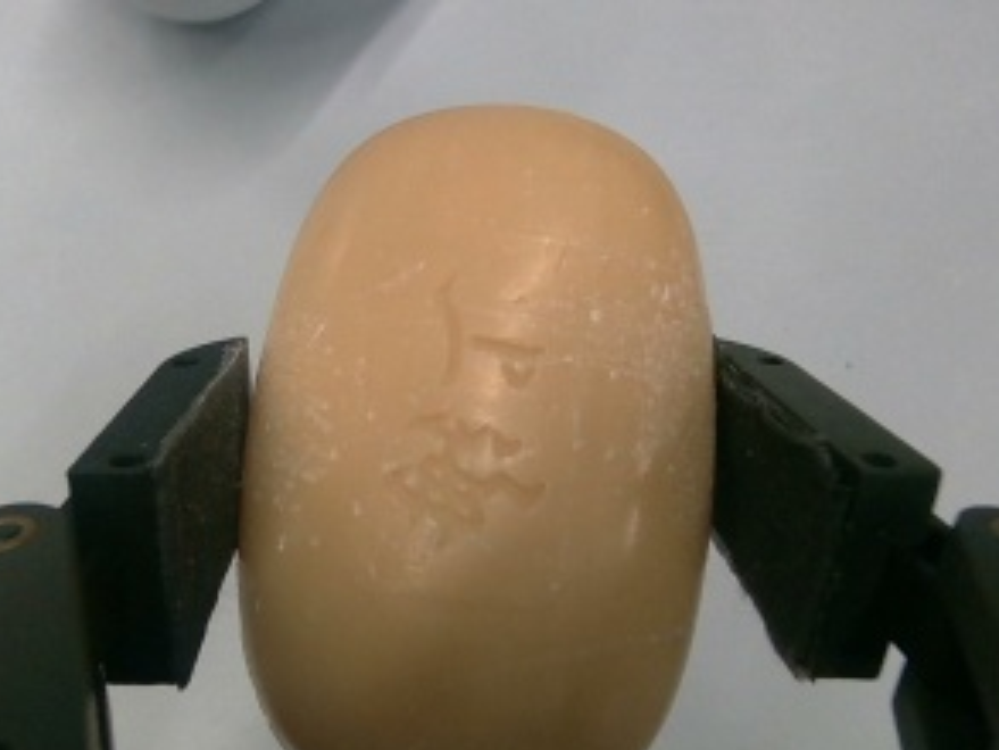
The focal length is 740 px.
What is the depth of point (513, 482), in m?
0.079
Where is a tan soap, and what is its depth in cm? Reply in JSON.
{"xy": [479, 438], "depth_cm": 8.0}
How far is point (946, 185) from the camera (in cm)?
20.7
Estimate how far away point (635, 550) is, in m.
0.082
